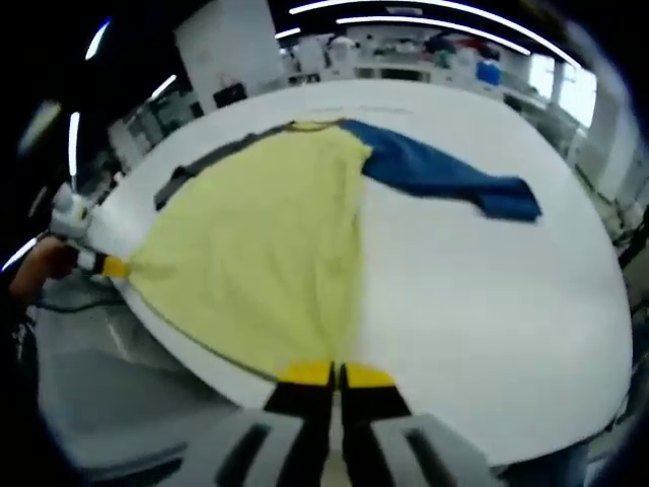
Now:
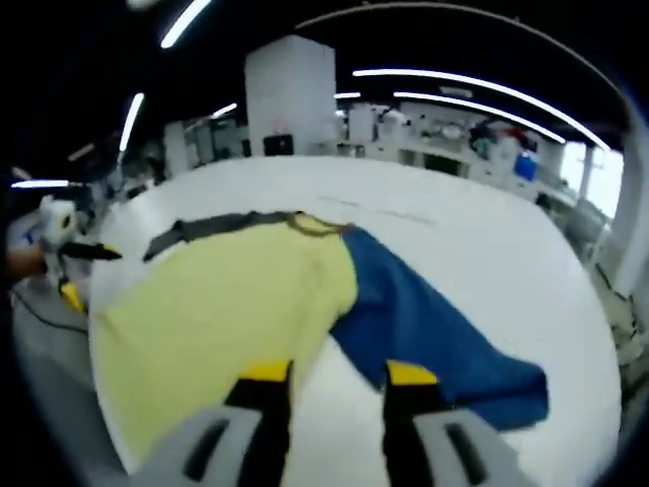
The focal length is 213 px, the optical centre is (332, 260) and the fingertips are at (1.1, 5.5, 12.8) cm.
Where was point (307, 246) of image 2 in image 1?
[315, 136]
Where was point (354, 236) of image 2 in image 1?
[349, 123]
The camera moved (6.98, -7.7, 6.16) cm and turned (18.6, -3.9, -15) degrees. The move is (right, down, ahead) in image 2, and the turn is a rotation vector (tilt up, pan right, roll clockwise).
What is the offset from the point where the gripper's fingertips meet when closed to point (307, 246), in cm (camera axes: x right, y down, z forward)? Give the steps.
Match in image 1: (315, 136)
Lens distortion: noticeable, but triangulation still works here
With the camera's turn undone = (315, 136) rotated by (-18.6, 3.9, 15) degrees = (351, 217)
Disparity in x = 351 - 307 = 44 px
Pixels from centre = 351 - 332 = 19 px
Depth = (focal length * move right - pixels from centre * move ahead) / disparity = (213 * 6.98 - 19 * 6.16) / 44 = (1486.74 - 117.04) / 44 = 1369.7 / 44 = 31.1 cm
Right of the camera = (x - centre x) * depth / focal length = (307 - 332) * 31.1 / 213 = -3.7 cm
Down from the camera = (y - centre y) * depth / focal length = (246 - 260) * 31.1 / 213 = -2.0 cm
From the fingertips = (right, down, depth) - fingertips = (-3.7, -2.0, 31.1) - (1.1, 5.5, 12.8) = (-4.8, -7.5, 18.3) cm
Between the fingers? no
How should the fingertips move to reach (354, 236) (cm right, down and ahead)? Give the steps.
Match in image 1: (349, 123)
Lens distortion: too large to triangulate
Depth ≈ 32.7 cm
Right of the camera = (x - centre x) * depth / focal length = (354 - 332) * 32.7 / 213 = 3.4 cm
Down from the camera = (y - centre y) * depth / focal length = (236 - 260) * 32.7 / 213 = -3.7 cm
From the fingertips = (right, down, depth) - fingertips = (3.4, -3.7, 32.7) - (1.1, 5.5, 12.8) = (2.3, -9.2, 19.9) cm
Between the fingers? no
